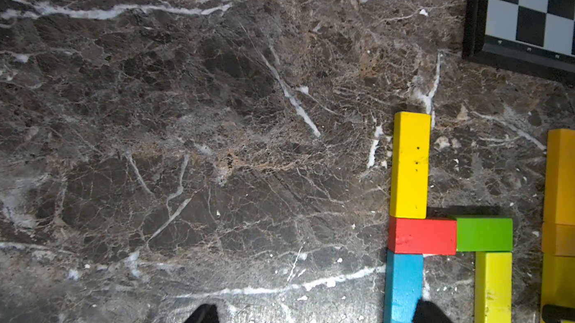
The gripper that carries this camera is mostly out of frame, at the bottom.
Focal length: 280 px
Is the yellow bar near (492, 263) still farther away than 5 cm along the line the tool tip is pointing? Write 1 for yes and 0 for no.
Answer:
1
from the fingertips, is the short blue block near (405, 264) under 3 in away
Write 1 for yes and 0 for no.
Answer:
0
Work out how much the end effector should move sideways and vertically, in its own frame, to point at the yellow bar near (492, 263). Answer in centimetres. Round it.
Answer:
17 cm right; 11 cm down.
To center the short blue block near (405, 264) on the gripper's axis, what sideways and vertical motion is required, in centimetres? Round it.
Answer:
8 cm right; 10 cm down.
